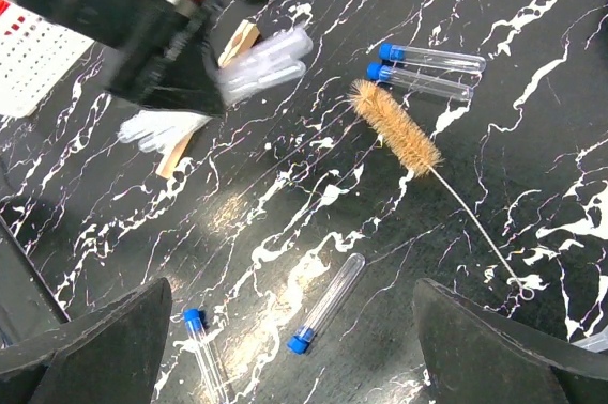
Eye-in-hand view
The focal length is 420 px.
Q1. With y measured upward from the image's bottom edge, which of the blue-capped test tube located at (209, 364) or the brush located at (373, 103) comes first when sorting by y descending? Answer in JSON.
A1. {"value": "the brush"}

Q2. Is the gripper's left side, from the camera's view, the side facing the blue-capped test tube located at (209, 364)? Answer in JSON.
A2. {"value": "yes"}

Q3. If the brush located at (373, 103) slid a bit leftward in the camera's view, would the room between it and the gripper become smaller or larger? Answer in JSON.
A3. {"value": "smaller"}

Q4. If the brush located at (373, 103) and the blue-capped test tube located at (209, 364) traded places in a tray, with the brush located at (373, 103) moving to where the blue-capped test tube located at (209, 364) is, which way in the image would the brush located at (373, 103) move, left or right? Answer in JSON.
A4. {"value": "left"}

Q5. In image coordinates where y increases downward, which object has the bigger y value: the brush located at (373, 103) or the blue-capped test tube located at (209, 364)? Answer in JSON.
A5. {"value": "the blue-capped test tube"}

